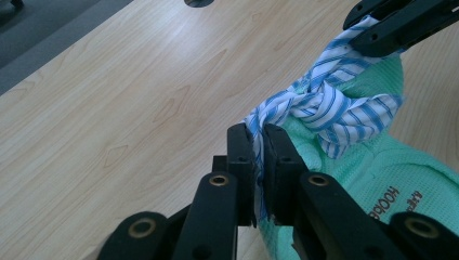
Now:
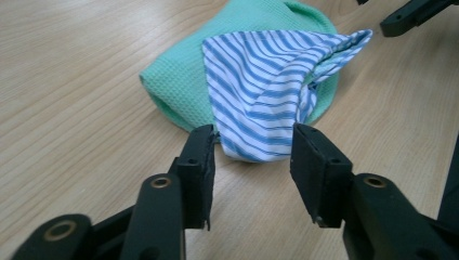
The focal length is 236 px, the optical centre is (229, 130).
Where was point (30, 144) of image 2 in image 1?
out of view
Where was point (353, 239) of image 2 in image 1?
on the gripper
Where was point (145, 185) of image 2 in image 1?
on the gripper
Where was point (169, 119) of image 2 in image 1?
out of view
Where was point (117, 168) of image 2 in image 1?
out of view
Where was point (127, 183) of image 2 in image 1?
out of view
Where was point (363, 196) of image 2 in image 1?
on the gripper
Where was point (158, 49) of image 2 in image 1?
hidden
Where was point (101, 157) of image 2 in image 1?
out of view
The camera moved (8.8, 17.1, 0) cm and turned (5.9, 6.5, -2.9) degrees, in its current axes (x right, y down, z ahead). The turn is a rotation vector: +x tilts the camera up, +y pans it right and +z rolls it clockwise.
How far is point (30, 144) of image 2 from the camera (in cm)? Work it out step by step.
Same point in image 1: out of view, so can't triangulate
Depth by eye ≈ 15.2 cm
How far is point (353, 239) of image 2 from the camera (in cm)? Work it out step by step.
Same point in image 1: it moves with the camera, so can't triangulate
Depth by eye ≈ 6.7 cm
